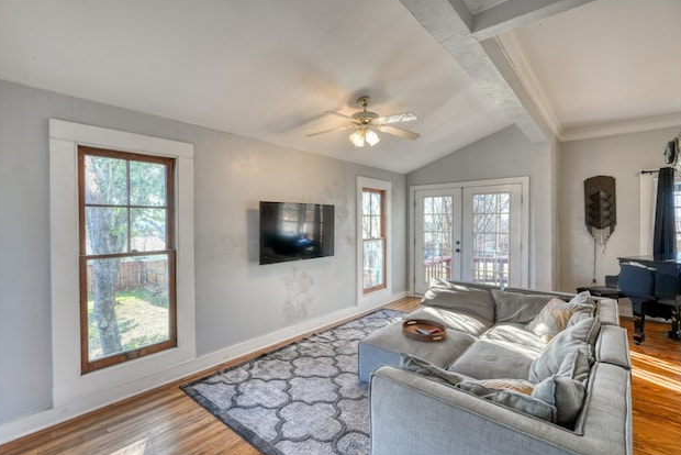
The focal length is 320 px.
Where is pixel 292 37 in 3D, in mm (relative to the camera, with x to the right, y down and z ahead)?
(-338, -1335, 2246)

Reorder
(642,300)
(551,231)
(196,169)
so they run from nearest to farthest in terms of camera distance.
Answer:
(196,169)
(642,300)
(551,231)

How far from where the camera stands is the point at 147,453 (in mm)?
1963

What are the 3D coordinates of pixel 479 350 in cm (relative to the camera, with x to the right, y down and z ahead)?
(106, 94, 247)

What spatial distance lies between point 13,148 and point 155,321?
164cm

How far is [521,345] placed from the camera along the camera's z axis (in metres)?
2.54

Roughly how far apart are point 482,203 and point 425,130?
1.74 meters

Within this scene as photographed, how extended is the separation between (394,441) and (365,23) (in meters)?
2.53

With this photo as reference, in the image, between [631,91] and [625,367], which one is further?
[631,91]

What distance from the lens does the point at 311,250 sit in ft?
13.2

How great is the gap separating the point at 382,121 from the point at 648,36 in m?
2.32

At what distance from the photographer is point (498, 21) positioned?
6.34ft

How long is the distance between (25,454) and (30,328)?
768mm

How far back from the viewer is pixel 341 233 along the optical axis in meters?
4.64

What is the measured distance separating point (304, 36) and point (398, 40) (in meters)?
0.76

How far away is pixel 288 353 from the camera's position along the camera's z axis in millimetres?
3399

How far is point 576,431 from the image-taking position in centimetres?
108

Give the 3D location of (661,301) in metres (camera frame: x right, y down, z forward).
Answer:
(3.39, 0.78, 3.41)

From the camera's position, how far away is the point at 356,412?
2.34 m

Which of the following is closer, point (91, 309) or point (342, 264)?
point (91, 309)

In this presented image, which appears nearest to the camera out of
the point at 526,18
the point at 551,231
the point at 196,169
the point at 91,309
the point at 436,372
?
the point at 436,372

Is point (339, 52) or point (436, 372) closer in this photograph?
point (436, 372)

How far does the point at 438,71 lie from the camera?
308cm
